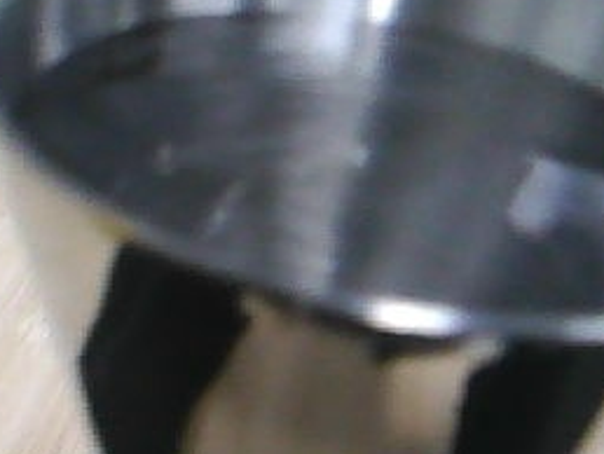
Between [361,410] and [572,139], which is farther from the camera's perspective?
[572,139]

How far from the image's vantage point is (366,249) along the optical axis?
77 millimetres

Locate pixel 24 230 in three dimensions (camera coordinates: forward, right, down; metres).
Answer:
(0.061, -0.015, 0.000)

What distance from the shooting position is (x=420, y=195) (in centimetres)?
7.9

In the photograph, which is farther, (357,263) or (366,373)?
(357,263)

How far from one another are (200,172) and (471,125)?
1.9 cm

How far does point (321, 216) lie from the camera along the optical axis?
7.7 cm

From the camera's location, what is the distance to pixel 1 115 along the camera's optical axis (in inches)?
2.41

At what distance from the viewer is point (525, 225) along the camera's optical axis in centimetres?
7.7

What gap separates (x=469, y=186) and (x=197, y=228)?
1.9cm

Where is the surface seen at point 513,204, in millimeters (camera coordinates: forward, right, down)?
(78, 14, -1)

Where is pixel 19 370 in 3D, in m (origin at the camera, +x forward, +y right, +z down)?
(0.207, -0.052, 0.026)

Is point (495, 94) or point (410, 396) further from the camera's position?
point (495, 94)

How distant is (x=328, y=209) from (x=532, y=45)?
19 millimetres

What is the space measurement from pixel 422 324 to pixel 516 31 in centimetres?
3.7

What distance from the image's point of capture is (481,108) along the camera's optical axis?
0.081m

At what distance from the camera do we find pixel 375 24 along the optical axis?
0.083 metres

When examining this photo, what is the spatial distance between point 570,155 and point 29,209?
3.8cm

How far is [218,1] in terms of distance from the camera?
0.263ft

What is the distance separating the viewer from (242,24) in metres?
0.081

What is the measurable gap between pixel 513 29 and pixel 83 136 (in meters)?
0.031
